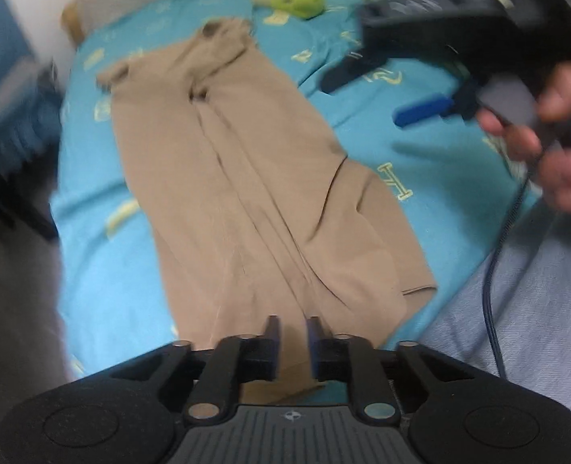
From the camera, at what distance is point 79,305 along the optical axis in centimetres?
26.2

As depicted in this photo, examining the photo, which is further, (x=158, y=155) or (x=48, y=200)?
(x=48, y=200)

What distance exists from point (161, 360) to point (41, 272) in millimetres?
1038

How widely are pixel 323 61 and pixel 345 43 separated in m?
0.124

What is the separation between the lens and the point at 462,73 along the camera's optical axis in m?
0.421

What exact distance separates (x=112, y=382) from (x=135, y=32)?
3.128 ft

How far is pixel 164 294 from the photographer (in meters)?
0.250

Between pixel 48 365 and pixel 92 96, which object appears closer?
pixel 92 96

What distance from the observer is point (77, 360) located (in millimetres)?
232

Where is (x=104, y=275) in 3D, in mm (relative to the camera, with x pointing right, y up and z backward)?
(-187, -41, -268)

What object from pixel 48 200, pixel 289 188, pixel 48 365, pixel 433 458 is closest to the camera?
pixel 433 458

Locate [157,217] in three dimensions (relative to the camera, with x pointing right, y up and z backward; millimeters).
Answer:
(-119, 14, -262)

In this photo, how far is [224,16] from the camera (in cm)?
61.3

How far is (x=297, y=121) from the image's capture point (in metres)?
0.312

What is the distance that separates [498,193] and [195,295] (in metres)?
0.341

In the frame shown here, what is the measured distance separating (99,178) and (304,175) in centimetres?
28.1

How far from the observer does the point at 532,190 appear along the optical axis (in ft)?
0.926

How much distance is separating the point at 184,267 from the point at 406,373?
200 mm

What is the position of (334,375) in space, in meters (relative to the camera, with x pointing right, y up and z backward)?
(0.017, -0.050, -0.097)

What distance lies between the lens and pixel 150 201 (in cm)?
27.2

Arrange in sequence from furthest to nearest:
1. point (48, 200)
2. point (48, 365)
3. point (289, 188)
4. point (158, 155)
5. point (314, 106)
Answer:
point (48, 200) > point (48, 365) > point (314, 106) > point (158, 155) > point (289, 188)

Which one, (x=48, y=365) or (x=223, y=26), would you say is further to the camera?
(x=48, y=365)

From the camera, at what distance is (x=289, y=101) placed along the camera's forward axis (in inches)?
13.23
